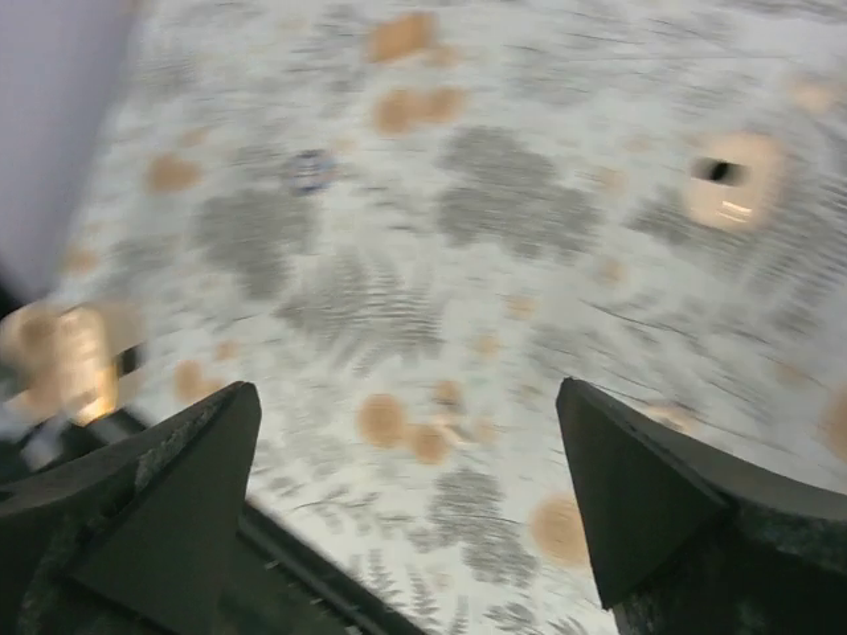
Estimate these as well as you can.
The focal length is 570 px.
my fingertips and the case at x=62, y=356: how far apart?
18.2cm.
